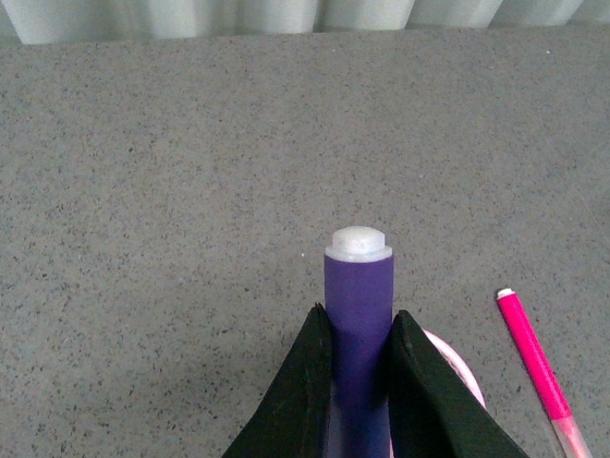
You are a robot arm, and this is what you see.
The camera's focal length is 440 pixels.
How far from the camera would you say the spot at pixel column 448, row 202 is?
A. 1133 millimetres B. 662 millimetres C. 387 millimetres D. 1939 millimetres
C. 387 millimetres
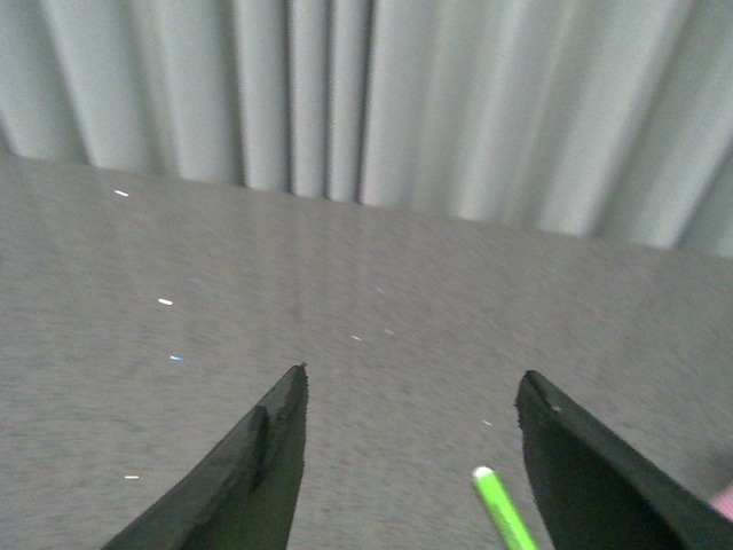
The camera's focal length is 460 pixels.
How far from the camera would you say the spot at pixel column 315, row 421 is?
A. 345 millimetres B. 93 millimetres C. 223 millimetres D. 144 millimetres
A. 345 millimetres
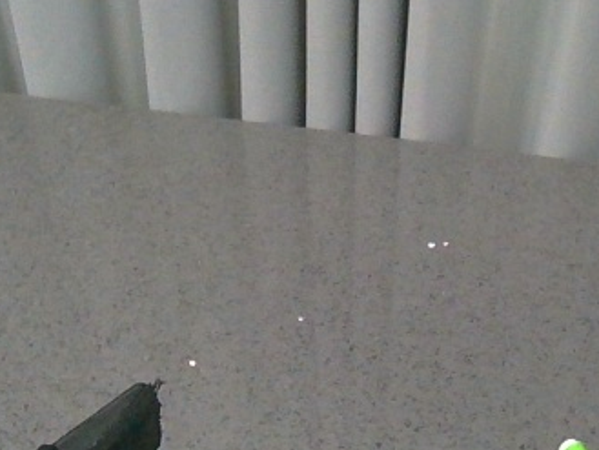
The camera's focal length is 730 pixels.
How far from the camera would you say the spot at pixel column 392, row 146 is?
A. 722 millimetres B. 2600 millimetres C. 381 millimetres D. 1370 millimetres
A. 722 millimetres
